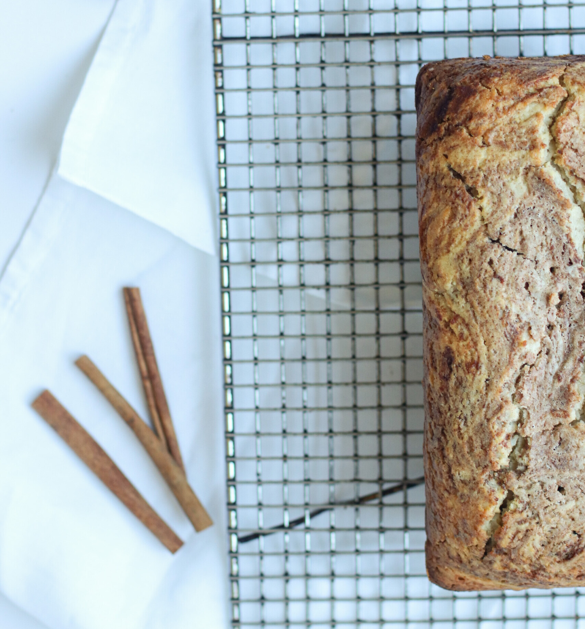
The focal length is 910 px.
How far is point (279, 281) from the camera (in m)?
0.365
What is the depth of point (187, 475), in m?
0.375
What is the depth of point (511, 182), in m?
0.297
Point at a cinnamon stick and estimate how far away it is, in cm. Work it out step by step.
Pixel: (154, 371)
Edges: (130, 287), (183, 471)
Size in the image = sqrt((183 - 130)^2 + (471 - 287)^2) = 191 px
True size: about 7.8 cm
Distance from the camera = focal length * true size / size in the image = 910 * 7.8 / 191 = 37.2 cm
